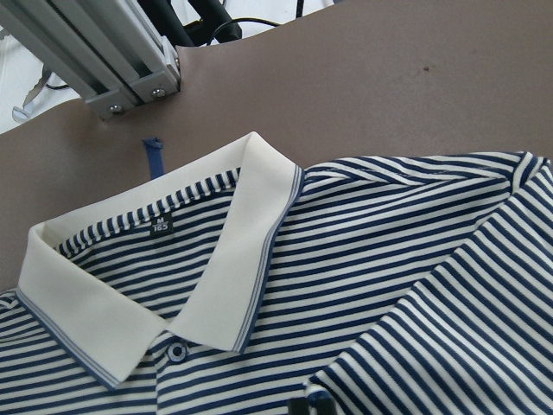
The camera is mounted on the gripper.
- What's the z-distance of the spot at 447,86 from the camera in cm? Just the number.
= 24.5
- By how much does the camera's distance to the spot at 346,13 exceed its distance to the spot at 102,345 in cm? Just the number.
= 5.2
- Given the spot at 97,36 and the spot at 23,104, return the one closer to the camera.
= spot at 97,36
